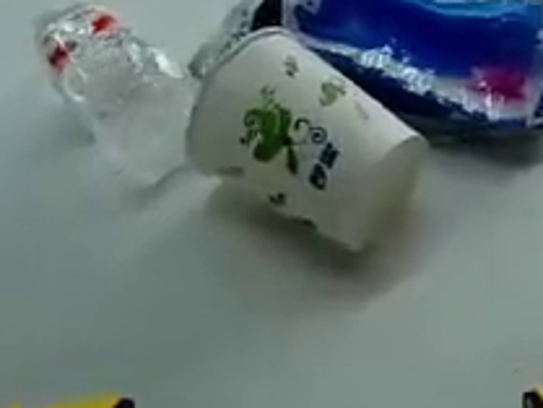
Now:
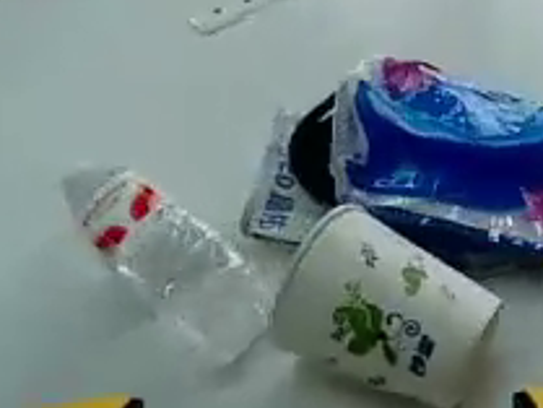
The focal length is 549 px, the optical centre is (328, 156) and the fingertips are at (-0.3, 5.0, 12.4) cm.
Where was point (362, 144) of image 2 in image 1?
out of view
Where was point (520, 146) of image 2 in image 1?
[472, 18]
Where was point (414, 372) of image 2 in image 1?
[314, 185]
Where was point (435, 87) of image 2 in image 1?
out of view
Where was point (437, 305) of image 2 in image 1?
[349, 119]
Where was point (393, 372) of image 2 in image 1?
[294, 185]
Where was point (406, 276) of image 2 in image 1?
[324, 90]
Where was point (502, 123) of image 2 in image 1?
out of view
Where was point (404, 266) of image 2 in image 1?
[324, 81]
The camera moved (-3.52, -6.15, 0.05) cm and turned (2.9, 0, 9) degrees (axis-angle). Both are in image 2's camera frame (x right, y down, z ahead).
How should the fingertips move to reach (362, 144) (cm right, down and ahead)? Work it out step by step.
Same point in image 1: out of view, so can't triangulate
Depth by eye: about 27.9 cm
Right of the camera = (x - centre x) * depth / focal length = (362 - 328) * 27.9 / 549 = 1.7 cm
Down from the camera = (y - centre y) * depth / focal length = (144 - 156) * 27.9 / 549 = -0.6 cm
From the fingertips = (right, down, depth) - fingertips = (1.7, -0.6, 27.9) - (-0.3, 5.0, 12.4) = (2.0, -5.6, 15.5) cm
Would the fingertips close on that exact spot? no
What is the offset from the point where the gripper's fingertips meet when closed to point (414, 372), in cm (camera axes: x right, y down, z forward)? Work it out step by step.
Same point in image 1: (314, 185)
Lens distortion: too large to triangulate
Depth by eye: about 20.0 cm
Right of the camera: about 3.3 cm
Down from the camera: about 8.4 cm
From the fingertips = (right, down, depth) - fingertips = (3.3, 8.4, 20.0) - (-0.3, 5.0, 12.4) = (3.6, 3.4, 7.6) cm
Would the fingertips close on that exact spot? no
